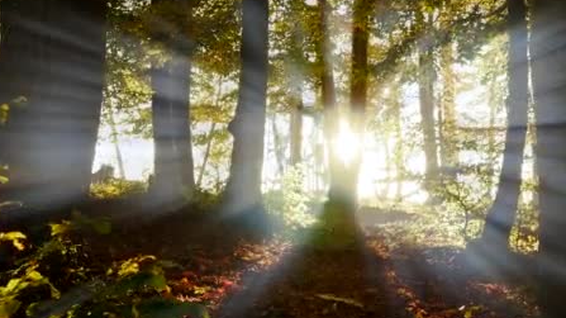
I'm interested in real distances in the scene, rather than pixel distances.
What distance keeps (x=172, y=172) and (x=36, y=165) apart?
6.77 meters

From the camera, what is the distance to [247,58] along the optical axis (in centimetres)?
1053

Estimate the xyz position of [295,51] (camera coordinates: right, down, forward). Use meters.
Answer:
(0.39, -3.16, 13.77)

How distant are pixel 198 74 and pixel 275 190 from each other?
790 cm

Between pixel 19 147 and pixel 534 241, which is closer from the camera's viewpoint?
pixel 19 147

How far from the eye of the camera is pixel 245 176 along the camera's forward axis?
10.4 meters

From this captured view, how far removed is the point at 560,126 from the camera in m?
2.85

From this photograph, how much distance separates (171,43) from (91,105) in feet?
16.1

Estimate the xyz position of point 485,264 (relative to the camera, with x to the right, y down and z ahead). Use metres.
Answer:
(3.35, 1.74, 7.34)

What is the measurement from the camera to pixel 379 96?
779 inches

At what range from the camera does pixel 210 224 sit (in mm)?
9371

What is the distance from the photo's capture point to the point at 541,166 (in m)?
3.00

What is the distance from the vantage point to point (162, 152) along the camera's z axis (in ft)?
44.8

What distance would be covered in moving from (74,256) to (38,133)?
2.31 metres

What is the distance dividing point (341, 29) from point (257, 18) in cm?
505

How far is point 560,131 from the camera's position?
2.86 metres

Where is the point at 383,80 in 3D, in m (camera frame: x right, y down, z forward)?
(2.14, -1.67, 9.79)

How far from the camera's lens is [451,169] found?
28.3 ft

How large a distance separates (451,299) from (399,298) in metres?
0.70

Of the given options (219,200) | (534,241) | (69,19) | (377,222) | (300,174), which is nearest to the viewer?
(69,19)

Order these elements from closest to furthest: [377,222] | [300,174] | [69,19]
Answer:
[69,19], [300,174], [377,222]

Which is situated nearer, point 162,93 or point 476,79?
point 476,79

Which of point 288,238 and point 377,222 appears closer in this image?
point 288,238
